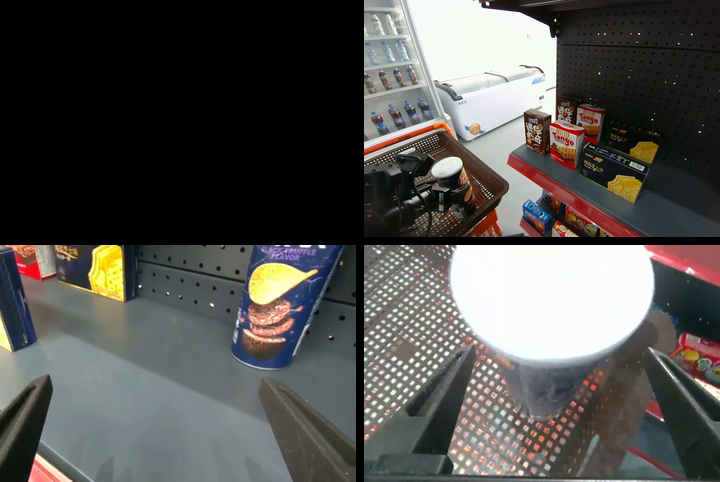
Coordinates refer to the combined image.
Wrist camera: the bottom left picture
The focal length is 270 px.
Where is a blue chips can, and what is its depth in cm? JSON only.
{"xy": [280, 302], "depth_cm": 25.9}
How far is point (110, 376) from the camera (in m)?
0.286
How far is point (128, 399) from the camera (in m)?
0.257
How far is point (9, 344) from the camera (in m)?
0.319
